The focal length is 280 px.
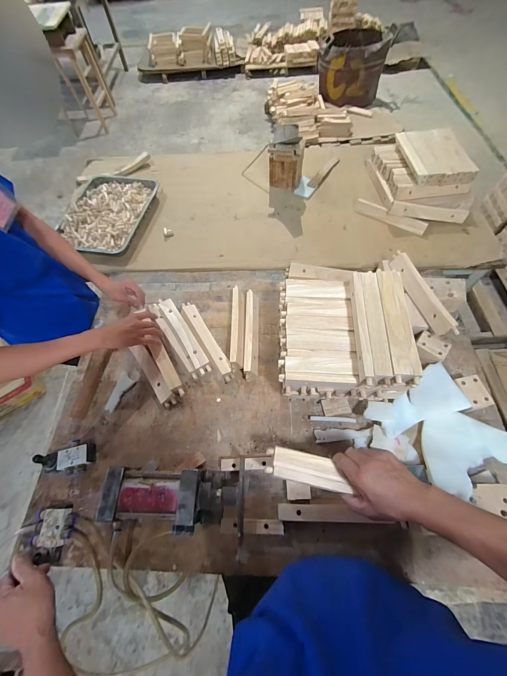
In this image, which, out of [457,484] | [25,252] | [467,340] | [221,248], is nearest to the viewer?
[457,484]

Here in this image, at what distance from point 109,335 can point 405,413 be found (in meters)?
0.710

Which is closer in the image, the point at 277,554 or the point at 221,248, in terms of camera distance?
the point at 277,554

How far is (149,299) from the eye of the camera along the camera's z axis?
878 mm

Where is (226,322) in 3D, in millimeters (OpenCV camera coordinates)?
(-82, -45, 823)

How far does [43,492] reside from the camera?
0.639 meters

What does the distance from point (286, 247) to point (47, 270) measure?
0.689m

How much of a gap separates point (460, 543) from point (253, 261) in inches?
32.32

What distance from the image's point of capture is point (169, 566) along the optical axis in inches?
22.59

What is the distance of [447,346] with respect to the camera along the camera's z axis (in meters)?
0.709

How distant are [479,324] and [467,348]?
118.1cm

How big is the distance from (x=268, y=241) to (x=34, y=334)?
2.435ft

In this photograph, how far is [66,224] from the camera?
96.2 cm

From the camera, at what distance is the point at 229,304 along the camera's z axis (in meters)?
0.853

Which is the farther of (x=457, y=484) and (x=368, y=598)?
(x=457, y=484)

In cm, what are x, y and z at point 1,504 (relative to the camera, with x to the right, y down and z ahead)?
(-129.5, 85.2, 142.6)

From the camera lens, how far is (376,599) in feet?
1.126

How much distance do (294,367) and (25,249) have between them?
678mm

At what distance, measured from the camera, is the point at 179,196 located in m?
1.106

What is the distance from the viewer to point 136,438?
68.3cm

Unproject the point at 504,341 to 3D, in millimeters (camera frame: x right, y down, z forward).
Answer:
(1316, 19, 1482)

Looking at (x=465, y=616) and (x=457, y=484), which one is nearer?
(x=457, y=484)

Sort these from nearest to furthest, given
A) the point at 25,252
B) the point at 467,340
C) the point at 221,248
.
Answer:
the point at 25,252 < the point at 467,340 < the point at 221,248
